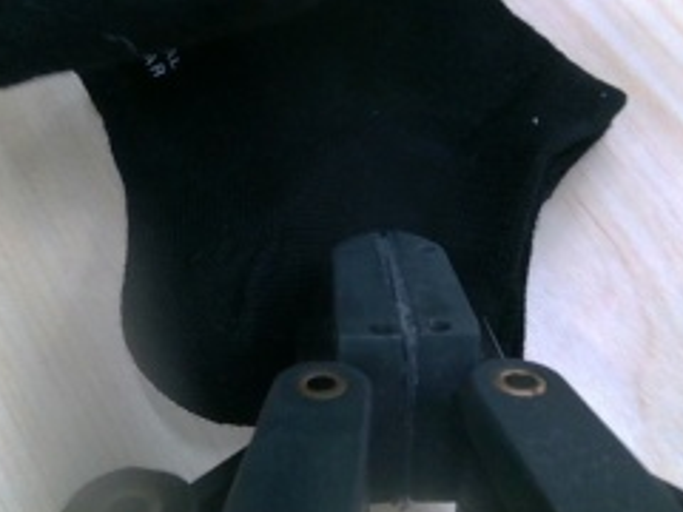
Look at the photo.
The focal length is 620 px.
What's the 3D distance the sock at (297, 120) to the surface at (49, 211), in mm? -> That's roughly 53 millimeters.
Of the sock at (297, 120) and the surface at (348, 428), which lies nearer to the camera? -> the surface at (348, 428)
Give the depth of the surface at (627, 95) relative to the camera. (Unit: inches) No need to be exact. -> Depth: 5 inches.
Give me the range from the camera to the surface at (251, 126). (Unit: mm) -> It's about 110 millimeters away.
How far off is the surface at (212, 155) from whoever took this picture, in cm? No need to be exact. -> It's roughly 11 centimeters from the lens.
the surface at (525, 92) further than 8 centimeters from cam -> yes
